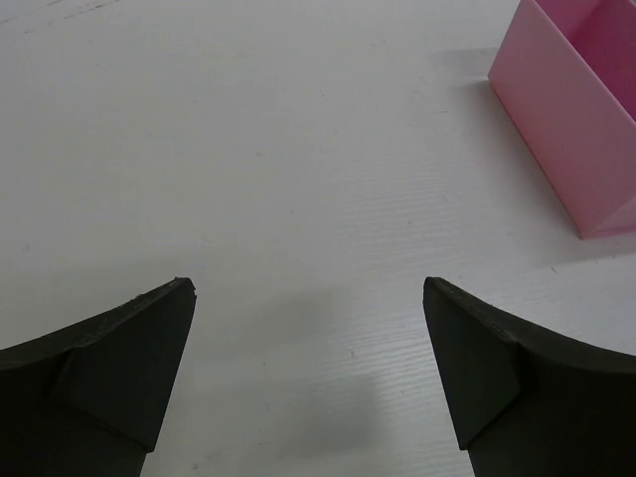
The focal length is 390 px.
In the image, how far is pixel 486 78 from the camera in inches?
12.72

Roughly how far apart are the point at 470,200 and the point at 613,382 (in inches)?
8.53

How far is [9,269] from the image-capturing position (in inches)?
8.54

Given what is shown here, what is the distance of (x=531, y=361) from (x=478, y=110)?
273 millimetres

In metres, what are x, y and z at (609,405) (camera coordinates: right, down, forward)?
(0.041, 0.023, 0.054)

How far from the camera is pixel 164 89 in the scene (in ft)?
0.979

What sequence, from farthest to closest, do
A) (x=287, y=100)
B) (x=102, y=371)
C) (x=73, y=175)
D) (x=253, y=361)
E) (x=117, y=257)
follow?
(x=287, y=100)
(x=73, y=175)
(x=117, y=257)
(x=253, y=361)
(x=102, y=371)

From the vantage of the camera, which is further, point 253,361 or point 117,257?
point 117,257

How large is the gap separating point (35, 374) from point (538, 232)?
261 millimetres

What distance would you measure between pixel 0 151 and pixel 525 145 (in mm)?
368

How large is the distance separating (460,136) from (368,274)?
137 mm

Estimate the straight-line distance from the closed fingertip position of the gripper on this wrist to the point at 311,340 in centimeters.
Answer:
6.5

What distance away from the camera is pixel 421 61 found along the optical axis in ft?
1.085

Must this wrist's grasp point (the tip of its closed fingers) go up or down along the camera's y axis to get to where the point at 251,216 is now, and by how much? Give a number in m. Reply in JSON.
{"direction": "up", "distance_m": 0.034}

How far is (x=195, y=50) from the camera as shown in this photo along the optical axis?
12.77 inches

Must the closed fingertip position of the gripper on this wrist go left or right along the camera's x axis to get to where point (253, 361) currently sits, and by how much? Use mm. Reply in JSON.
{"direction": "left", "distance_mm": 28}

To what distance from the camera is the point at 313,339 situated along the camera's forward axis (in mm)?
205

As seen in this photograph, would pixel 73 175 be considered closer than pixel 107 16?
Yes

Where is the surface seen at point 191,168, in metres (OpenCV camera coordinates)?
(-0.087, -0.051, 0.260)

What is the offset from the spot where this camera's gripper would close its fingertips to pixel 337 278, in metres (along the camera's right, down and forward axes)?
(0.015, 0.004, 0.074)

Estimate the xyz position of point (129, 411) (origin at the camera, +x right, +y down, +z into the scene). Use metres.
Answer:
(-0.051, 0.045, 0.102)

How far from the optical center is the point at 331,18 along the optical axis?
0.357 meters

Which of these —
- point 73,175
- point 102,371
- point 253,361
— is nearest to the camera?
point 102,371

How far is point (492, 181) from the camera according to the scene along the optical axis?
265mm

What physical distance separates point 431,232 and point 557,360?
178mm

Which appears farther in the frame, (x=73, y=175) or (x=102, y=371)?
(x=73, y=175)

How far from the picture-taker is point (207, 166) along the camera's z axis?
0.261 metres
